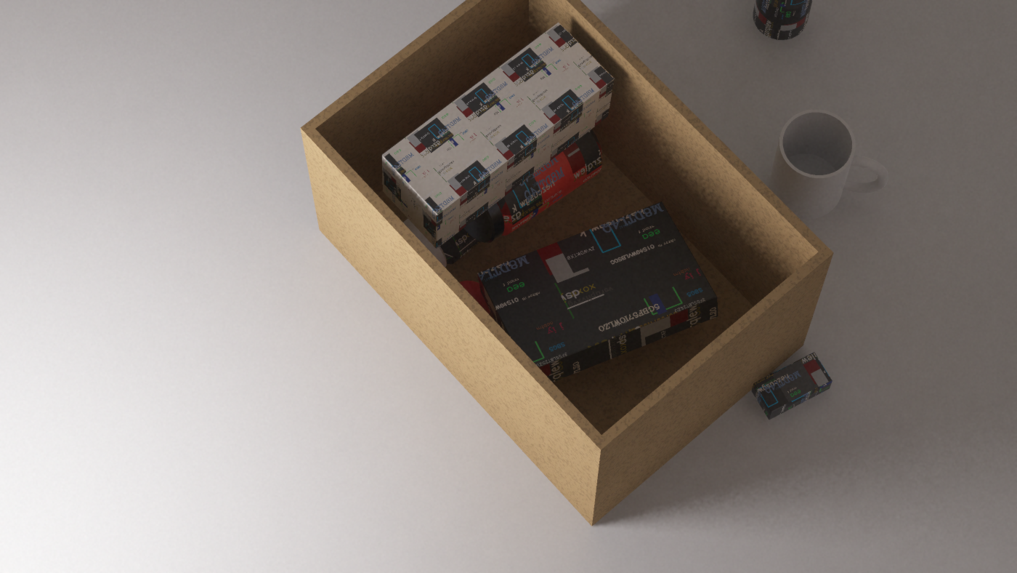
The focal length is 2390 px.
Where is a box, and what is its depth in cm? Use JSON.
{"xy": [497, 134], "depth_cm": 203.3}
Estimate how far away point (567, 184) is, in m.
2.131
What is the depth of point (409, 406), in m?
2.163
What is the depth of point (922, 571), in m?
2.106
